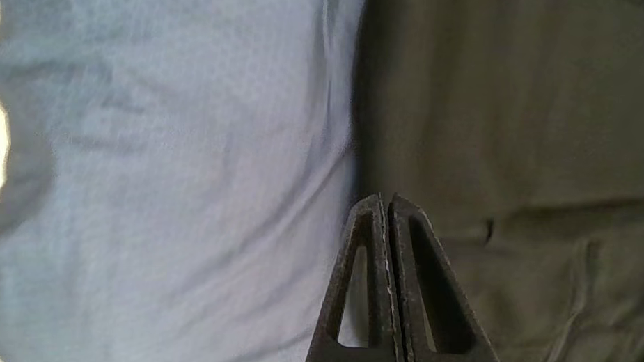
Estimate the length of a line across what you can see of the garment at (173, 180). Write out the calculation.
Physical span ~ 22.6 cm
Endpoints: (6, 170), (353, 191)
Span in pixels = sqrt((353 - 6)**2 + (191 - 170)**2) = 348 px
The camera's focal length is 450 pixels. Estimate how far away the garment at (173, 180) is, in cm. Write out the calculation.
Depth = focal length * physical span / span in pixels = 450 * 22.6 / 348 = 29.2 cm
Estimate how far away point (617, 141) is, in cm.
41.6
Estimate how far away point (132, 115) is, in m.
0.28
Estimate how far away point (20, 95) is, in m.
0.27
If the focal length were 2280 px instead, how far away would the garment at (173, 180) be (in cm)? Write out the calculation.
Depth = focal length * physical span / span in pixels = 2280 * 22.6 / 348 = 148.1 cm
